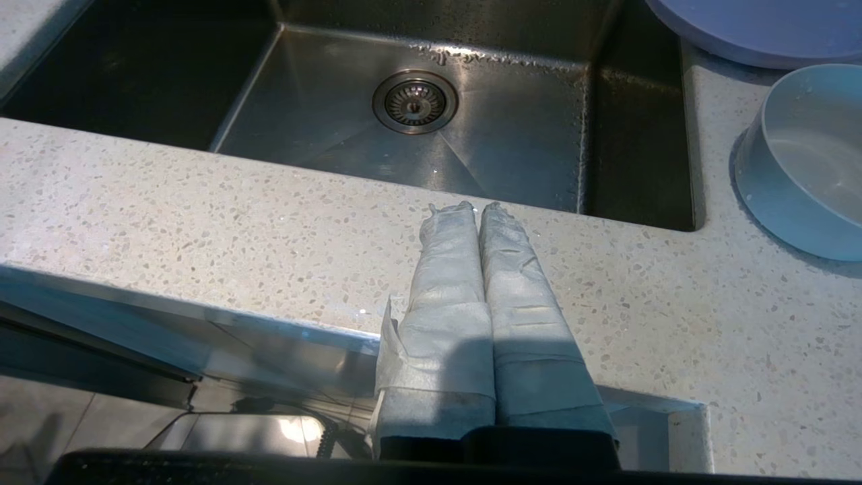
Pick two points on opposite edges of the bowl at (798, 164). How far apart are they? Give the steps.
Physical span ≈ 10.3 cm
Endpoints: (798, 70), (798, 248)
Span in pixels = 248 − 70 = 178 px
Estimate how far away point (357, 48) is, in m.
0.659
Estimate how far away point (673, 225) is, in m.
0.295
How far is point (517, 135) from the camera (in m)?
0.580
